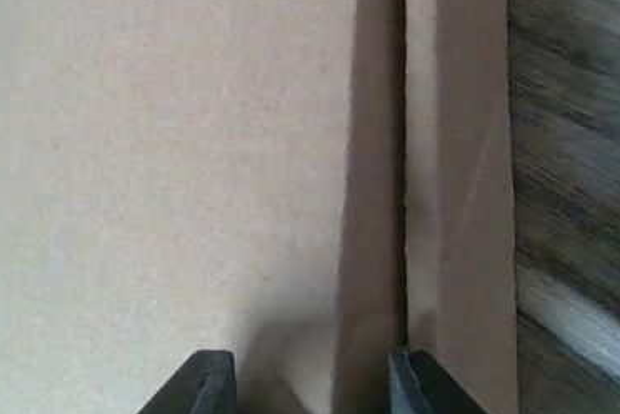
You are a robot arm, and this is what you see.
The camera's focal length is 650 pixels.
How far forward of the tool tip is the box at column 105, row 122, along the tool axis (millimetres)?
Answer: The along-axis distance from the fingertips to the box at column 105, row 122 works out to 44 millimetres.
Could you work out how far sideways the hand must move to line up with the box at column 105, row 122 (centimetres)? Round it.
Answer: The horizontal offset in the image from the tool tip to the box at column 105, row 122 is 4 centimetres to the left.
